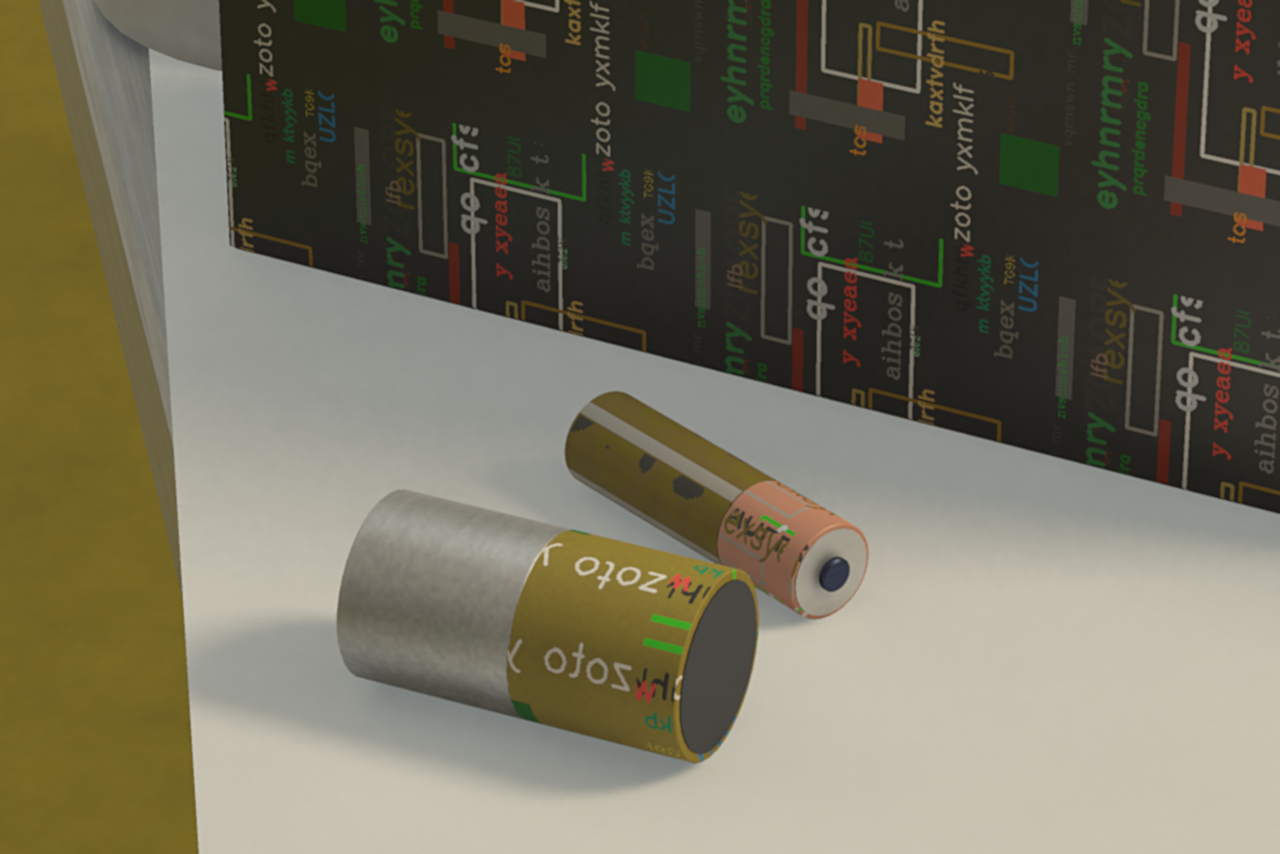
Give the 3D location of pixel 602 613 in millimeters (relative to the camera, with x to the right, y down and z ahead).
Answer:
(-5, 24, 682)

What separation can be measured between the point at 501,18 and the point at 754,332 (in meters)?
0.06

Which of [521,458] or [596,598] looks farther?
[521,458]

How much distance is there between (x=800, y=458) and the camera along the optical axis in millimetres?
765

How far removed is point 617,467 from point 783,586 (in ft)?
0.12

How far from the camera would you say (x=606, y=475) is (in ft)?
2.44

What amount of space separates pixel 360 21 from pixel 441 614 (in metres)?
0.13

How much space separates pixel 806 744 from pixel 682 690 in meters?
0.03

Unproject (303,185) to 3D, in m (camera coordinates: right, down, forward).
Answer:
(-0.052, -0.037, 0.811)

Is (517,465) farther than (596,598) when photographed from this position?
Yes

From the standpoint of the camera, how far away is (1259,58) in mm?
719

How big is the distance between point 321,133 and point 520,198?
35 mm

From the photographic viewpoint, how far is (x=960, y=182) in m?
0.75

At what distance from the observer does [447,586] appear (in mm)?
690

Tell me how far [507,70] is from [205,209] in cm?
7.5

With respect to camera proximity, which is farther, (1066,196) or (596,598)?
(1066,196)

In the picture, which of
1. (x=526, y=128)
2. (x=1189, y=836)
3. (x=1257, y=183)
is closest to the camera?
(x=1189, y=836)

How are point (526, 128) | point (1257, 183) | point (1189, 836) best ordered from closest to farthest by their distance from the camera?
point (1189, 836), point (1257, 183), point (526, 128)

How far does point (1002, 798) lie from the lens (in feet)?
2.25

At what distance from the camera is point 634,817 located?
681 millimetres

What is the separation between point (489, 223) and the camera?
796mm

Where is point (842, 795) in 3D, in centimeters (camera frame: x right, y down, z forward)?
(2.6, 4.8, 68.6)

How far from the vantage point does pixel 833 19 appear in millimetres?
750
